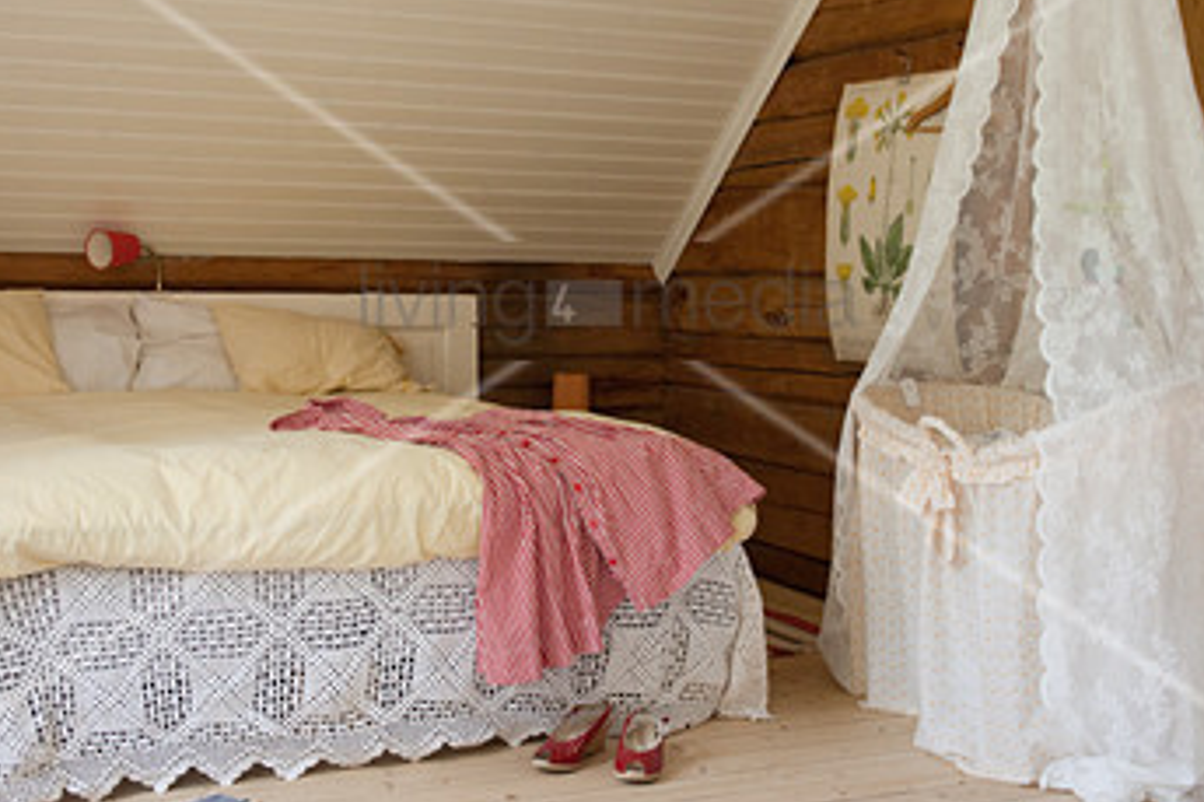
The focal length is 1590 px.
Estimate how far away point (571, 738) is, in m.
3.201
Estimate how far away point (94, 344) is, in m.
4.992
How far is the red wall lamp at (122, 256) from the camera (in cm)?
519.5
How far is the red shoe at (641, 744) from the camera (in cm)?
313.9
